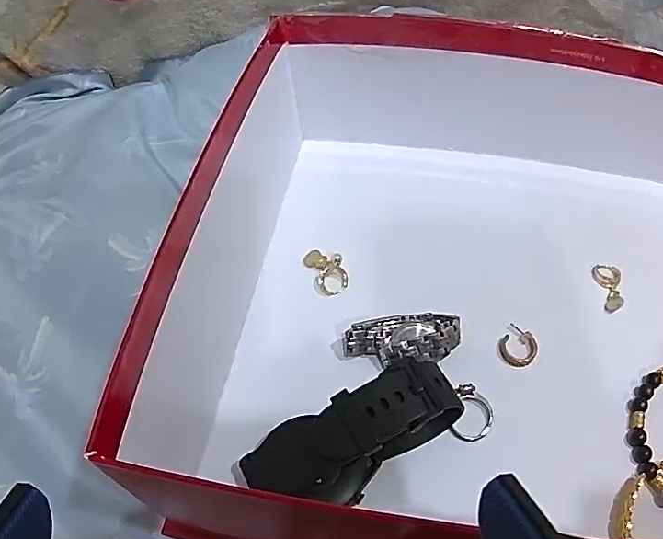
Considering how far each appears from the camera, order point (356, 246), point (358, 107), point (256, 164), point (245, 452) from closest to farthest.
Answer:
point (245, 452), point (256, 164), point (356, 246), point (358, 107)

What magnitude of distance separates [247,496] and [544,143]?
0.27 m

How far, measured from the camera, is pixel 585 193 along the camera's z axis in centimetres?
31.1

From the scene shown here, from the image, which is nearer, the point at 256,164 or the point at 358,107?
the point at 256,164

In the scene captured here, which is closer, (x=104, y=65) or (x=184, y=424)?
(x=184, y=424)

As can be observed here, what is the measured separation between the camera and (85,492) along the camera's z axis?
0.721 feet

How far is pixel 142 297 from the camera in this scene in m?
0.17

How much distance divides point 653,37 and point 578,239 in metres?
0.22

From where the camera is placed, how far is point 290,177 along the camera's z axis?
0.33m

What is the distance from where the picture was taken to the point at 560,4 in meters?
0.37

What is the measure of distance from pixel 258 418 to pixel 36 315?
14.7 centimetres

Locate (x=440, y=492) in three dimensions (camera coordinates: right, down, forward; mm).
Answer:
(47, 89, 216)

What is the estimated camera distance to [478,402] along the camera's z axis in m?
0.24

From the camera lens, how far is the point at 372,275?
0.933 feet

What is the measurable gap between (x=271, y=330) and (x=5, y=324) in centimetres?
15.7

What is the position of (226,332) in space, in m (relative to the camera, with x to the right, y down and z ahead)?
(-0.047, 0.028, 0.250)

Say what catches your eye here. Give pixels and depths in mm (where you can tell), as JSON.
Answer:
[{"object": "black watch", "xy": [351, 429], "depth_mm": 203}, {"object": "silver ring", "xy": [473, 424]}, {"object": "silver watch", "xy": [404, 333], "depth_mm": 251}, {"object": "gold hoop", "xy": [518, 349]}, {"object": "red box", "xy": [158, 276], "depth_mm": 184}]

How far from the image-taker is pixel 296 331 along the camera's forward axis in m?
0.27
